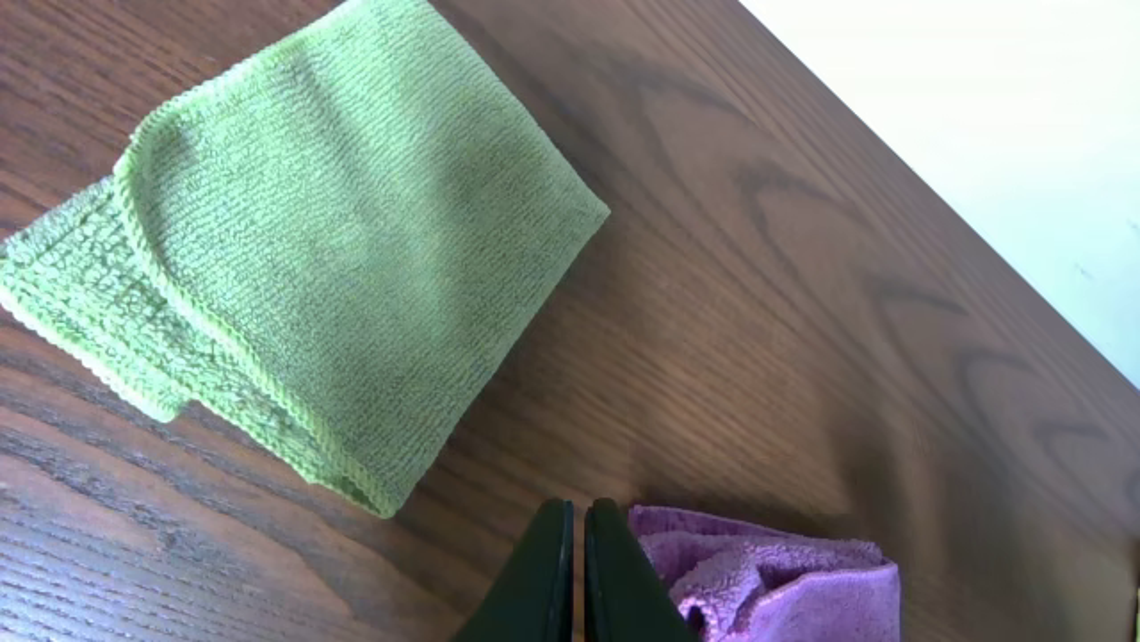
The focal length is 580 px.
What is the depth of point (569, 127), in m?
0.260
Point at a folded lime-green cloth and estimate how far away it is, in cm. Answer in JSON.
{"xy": [305, 252], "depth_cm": 16.3}
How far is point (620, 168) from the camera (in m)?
0.271
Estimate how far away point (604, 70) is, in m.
0.274
